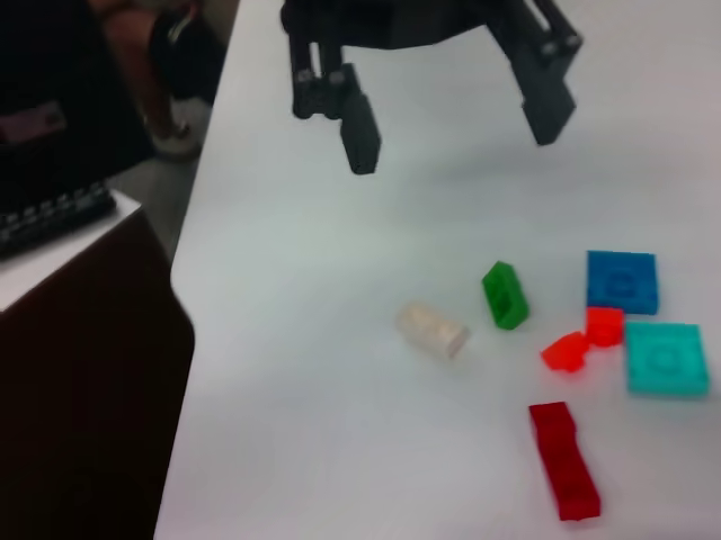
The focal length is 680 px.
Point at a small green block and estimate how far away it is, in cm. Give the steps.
Location: (501, 286)
Edge pixels: (494, 265), (516, 327)
Apparent span = sqrt((516 - 494)^2 + (327 - 265)^2) = 66 px
Real span: about 3.3 cm
Distance = focal length * real span / apparent span = 680 * 3.3 / 66 = 34.0 cm
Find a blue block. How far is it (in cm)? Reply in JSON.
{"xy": [622, 278], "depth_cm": 33.2}
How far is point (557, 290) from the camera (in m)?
0.346
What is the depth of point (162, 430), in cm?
97.5
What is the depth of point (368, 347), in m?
0.340
